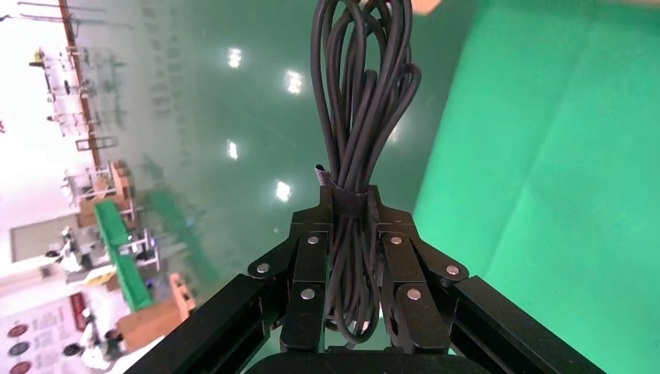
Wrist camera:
| the point at (632, 36) depth value (centimeters) | 27.4 |
| the point at (461, 340) vs the point at (318, 236) nearer | point at (461, 340) |
| sensor-to-point at (591, 110) distance (centimeters) | 30.7 |
| spatial distance the point at (591, 110) to the point at (318, 236) (centimeters) | 31.7 |
| the point at (599, 209) vs the point at (503, 255) farther | point at (503, 255) |
| line length the point at (632, 36) to the point at (503, 255) (centimeters) | 24.6 |
